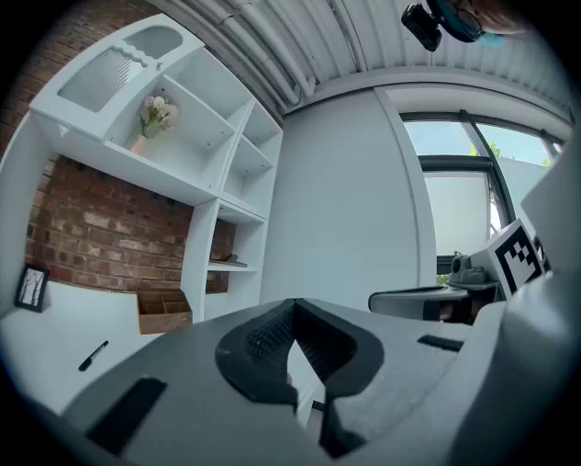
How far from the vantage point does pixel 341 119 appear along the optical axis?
1025 millimetres

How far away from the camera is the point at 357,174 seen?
86.2cm

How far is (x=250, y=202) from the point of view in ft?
2.579

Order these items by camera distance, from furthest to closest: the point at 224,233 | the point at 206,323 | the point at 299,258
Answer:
the point at 299,258
the point at 224,233
the point at 206,323

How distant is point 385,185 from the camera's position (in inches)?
29.71

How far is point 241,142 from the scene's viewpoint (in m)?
0.578

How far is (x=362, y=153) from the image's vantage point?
873 millimetres

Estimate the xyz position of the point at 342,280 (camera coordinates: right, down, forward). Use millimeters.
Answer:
(309, 283, 769)

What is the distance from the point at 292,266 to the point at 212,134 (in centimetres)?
89.9

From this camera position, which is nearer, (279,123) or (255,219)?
(255,219)

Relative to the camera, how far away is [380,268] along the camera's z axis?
0.683 metres

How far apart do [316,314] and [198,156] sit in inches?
32.76

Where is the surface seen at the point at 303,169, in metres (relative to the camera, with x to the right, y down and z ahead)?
(0.107, -0.531, 1.096)

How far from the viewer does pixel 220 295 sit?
2.271 ft

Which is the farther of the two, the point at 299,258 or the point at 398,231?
the point at 299,258

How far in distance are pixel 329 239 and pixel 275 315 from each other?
82.7cm

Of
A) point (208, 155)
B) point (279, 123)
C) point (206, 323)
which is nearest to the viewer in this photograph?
point (206, 323)

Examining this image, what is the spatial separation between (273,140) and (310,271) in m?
0.923

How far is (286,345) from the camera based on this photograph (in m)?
0.092

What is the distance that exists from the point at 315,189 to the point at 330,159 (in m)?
0.289

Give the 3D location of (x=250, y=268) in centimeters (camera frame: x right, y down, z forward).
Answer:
(-18.7, 16.7, 62.0)

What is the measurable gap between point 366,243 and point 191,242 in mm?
899

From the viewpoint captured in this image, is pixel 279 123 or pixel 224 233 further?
pixel 279 123
